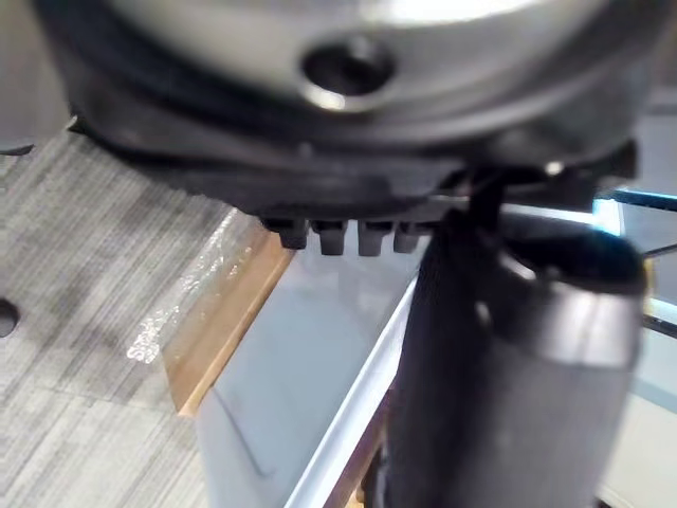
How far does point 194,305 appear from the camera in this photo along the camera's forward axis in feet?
2.373

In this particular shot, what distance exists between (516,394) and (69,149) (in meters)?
0.718

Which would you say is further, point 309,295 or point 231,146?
point 309,295

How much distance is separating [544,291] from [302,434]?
377 mm

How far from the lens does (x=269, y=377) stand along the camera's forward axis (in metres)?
0.463

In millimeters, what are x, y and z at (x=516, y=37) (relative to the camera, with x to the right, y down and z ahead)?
(19, -28, 37)

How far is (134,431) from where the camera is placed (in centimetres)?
75.6

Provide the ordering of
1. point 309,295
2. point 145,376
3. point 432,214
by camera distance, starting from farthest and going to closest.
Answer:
point 145,376 → point 309,295 → point 432,214

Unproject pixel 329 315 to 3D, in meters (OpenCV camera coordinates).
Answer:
(-0.030, 0.057, 0.413)

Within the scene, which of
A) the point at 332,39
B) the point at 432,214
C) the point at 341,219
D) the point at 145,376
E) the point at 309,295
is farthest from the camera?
the point at 145,376

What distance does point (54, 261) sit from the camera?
0.556 metres

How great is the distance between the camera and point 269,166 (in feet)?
0.166

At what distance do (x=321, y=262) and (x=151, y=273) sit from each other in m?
0.409

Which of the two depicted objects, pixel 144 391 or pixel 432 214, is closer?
pixel 432 214

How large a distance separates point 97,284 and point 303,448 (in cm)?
53.4

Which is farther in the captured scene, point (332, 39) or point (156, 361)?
point (156, 361)

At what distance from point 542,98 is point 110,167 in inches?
27.81

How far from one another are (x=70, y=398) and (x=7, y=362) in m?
0.135

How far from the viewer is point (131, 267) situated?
24.80 inches

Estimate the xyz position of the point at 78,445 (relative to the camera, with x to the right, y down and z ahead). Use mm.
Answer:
(-600, 377, 685)

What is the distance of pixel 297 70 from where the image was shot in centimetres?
4.1

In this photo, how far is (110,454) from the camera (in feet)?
2.421

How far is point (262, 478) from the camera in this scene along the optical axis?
0.378 meters
